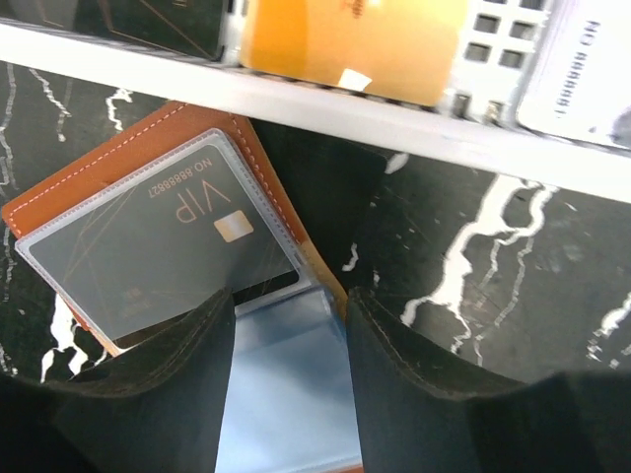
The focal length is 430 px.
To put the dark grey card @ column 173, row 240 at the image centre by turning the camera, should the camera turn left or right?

Left

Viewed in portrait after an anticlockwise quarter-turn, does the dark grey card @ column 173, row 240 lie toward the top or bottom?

Bottom

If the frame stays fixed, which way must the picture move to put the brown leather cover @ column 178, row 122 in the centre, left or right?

Right

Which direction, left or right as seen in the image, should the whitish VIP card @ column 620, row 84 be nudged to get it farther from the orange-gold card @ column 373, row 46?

Right

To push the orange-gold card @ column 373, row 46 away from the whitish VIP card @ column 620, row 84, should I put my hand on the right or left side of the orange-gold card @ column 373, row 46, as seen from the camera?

Right

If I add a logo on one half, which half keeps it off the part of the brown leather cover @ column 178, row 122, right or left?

Right

